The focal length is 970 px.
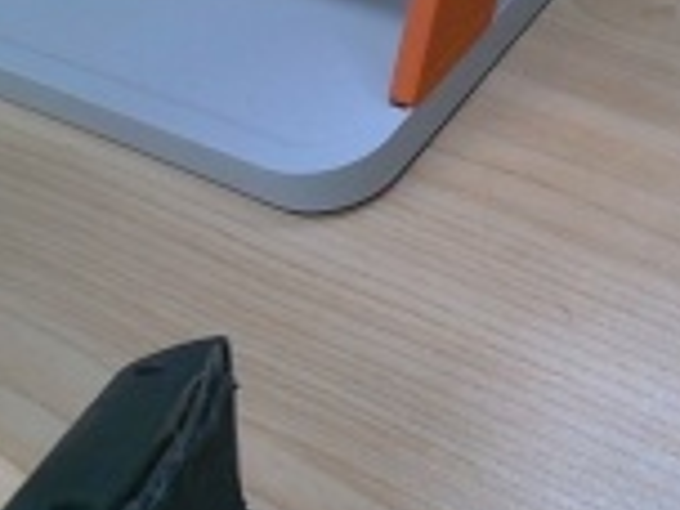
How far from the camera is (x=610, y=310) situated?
0.657 feet

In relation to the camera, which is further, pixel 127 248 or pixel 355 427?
pixel 127 248

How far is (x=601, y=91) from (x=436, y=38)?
4.8 centimetres

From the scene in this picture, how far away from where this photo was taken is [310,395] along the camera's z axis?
20.0 cm

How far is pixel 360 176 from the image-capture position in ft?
0.74

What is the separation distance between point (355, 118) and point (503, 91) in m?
0.04

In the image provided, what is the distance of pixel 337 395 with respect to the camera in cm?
19.9

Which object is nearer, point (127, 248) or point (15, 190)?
point (127, 248)

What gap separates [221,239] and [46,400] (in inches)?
2.11

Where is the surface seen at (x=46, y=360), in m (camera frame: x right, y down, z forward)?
(-0.064, 0.024, 0.220)

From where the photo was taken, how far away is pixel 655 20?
0.849ft

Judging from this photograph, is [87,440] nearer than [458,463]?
Yes

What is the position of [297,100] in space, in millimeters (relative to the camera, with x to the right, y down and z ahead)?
(-9, -37, 242)

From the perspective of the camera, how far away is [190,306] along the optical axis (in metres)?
0.22

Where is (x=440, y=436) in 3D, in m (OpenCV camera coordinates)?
(0.020, 0.036, 0.189)

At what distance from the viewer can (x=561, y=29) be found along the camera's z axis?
263 millimetres

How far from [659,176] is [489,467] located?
0.279 ft

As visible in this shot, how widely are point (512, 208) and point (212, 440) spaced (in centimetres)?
14.5

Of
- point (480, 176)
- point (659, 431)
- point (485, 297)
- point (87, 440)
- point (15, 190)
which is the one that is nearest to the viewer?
point (87, 440)

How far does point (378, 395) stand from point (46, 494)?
0.13 metres

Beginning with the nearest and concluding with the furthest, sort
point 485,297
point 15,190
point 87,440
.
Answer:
point 87,440, point 485,297, point 15,190

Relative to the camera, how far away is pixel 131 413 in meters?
0.09

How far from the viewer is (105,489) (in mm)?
72
